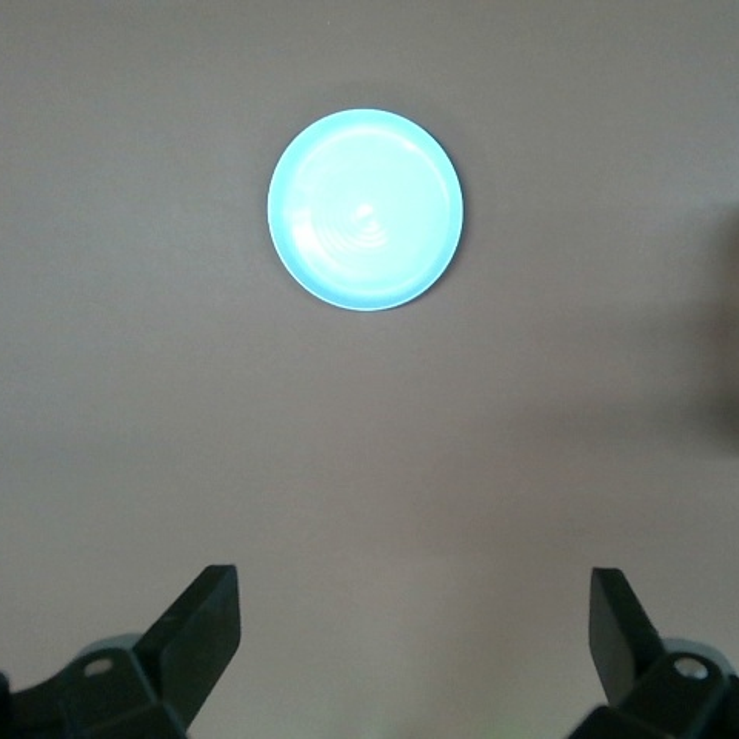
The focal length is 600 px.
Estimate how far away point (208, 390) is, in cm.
61.2
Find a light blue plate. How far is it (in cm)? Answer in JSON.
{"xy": [365, 200], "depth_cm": 57.2}
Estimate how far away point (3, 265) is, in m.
0.594
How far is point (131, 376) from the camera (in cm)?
61.1
